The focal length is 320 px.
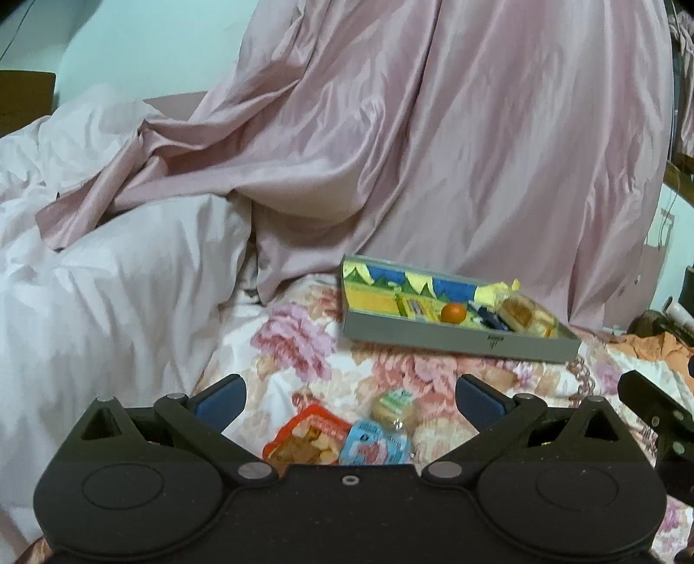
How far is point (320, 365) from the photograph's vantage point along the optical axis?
39.8cm

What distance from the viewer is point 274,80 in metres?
0.429

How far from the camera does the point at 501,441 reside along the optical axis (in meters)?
0.068

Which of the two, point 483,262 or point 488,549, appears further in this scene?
point 483,262

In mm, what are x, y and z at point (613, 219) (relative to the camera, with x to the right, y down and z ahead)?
(675, -205, 614)

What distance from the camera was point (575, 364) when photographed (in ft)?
1.356

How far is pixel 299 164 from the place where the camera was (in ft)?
1.418

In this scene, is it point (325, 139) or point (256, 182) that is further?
point (325, 139)

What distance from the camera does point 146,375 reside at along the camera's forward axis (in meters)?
0.227

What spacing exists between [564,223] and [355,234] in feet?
1.699

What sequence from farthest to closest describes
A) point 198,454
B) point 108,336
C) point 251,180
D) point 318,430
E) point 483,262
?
point 483,262 > point 251,180 > point 318,430 > point 108,336 > point 198,454

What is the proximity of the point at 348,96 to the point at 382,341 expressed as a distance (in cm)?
45.0

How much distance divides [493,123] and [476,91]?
0.296ft

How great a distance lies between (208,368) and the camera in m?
0.333

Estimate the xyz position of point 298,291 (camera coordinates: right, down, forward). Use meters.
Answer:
(-0.075, -0.011, 0.463)

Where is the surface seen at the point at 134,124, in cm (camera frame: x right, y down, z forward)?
(-45.2, -36.5, 49.1)

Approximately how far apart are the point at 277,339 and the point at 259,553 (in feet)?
1.180

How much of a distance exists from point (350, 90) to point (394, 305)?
1.326 feet

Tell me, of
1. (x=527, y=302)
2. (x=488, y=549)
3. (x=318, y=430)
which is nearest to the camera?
(x=488, y=549)

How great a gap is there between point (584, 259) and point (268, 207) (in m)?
0.786

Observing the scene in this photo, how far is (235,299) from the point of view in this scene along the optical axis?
0.466m

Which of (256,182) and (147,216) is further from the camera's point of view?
(256,182)

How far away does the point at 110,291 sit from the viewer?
0.197 meters
